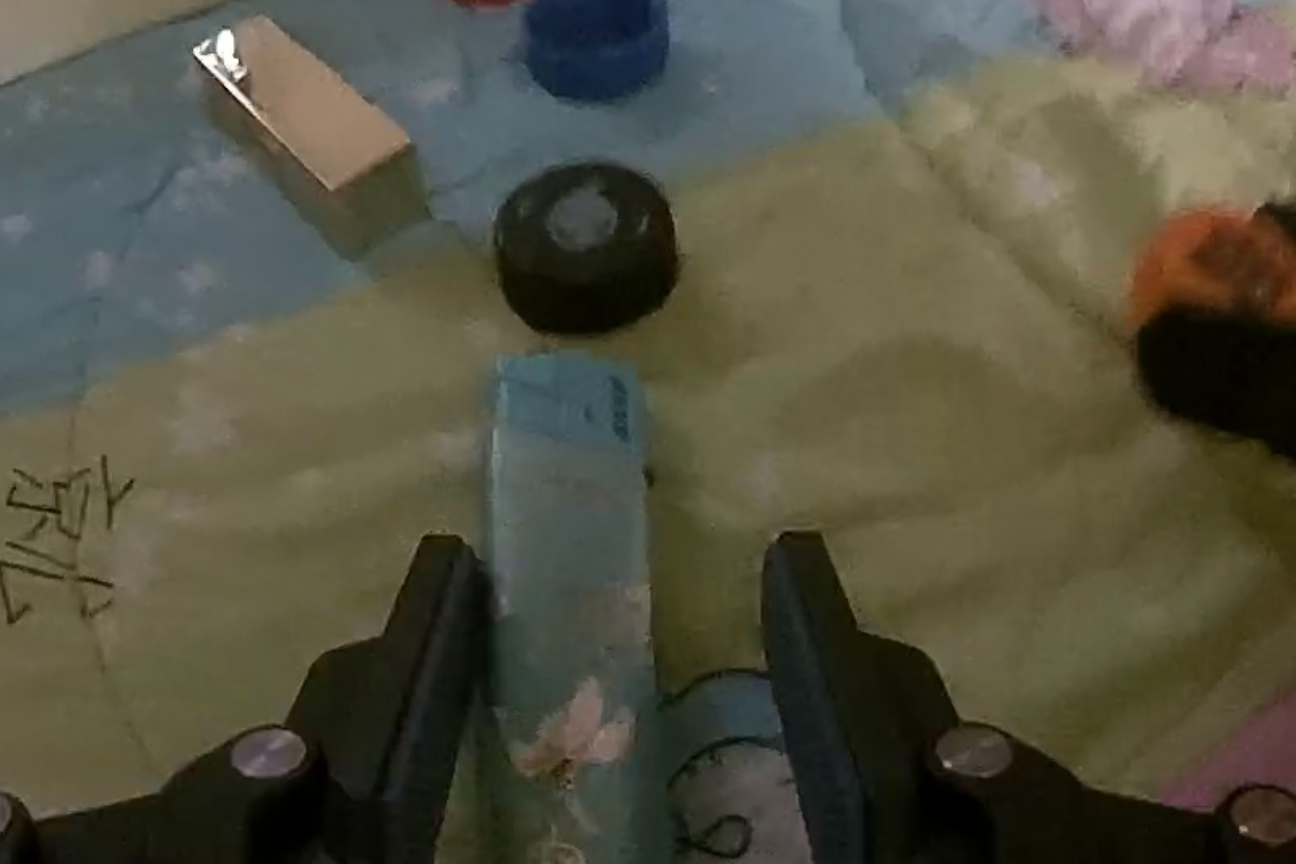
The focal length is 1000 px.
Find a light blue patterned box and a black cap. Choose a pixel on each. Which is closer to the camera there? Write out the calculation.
Light blue patterned box: at (565, 629), depth ≈ 11.5 cm
Black cap: at (587, 247), depth ≈ 15.7 cm
Comparison: 11.5 < 15.7
Closer to the camera: light blue patterned box
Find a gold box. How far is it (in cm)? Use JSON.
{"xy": [304, 132], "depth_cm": 17.2}
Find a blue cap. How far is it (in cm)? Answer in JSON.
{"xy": [593, 33], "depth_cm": 20.5}
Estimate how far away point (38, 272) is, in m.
0.17
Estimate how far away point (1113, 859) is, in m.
0.07
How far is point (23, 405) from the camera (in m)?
0.15
